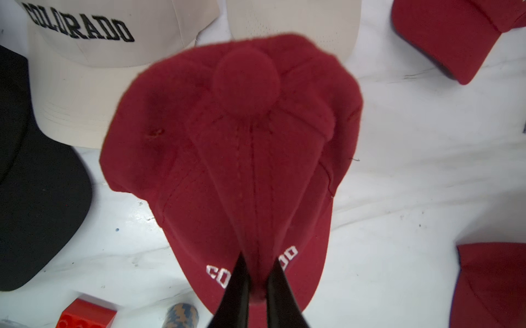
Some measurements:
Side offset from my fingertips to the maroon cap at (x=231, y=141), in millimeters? left by 10 millimeters
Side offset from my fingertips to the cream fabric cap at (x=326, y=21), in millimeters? right by 83 millimeters
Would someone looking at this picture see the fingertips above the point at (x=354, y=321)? yes
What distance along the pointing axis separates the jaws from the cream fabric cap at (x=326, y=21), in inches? 8.2 inches
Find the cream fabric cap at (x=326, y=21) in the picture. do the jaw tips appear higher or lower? lower
